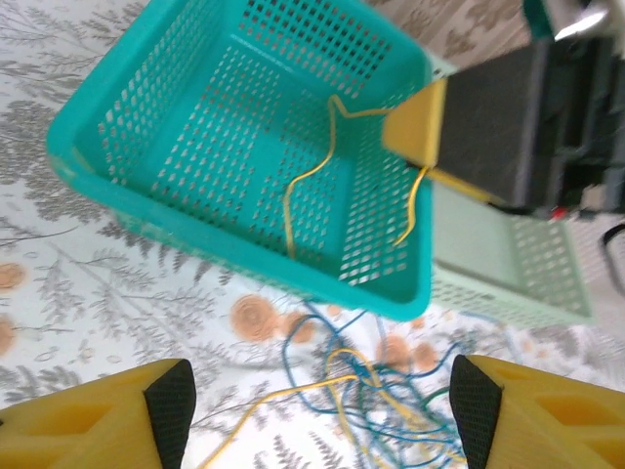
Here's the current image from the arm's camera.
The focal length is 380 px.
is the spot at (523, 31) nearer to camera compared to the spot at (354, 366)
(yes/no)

No

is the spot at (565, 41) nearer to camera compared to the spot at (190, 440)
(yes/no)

Yes

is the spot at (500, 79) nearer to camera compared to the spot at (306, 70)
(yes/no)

Yes

